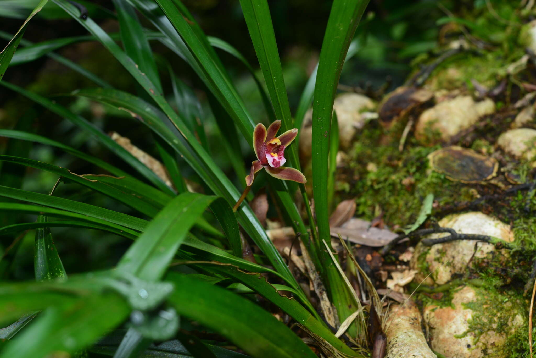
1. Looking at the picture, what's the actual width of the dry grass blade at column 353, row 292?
Around 4 millimetres
